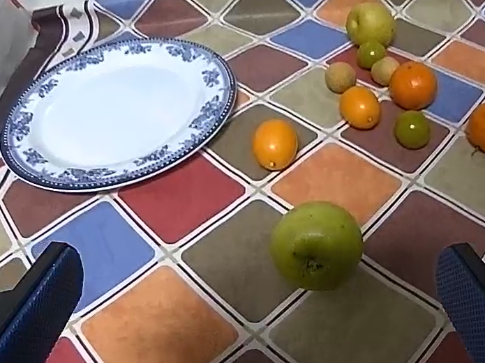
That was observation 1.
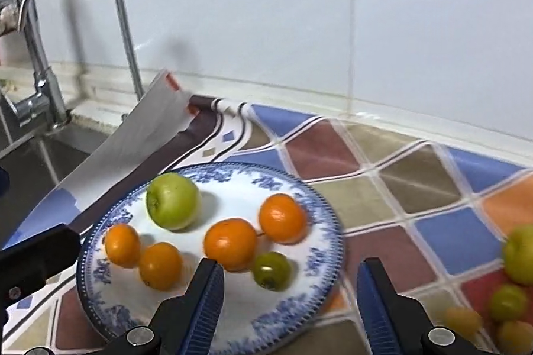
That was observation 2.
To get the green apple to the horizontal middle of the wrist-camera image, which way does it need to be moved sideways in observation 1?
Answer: left
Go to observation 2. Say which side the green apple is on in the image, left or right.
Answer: left
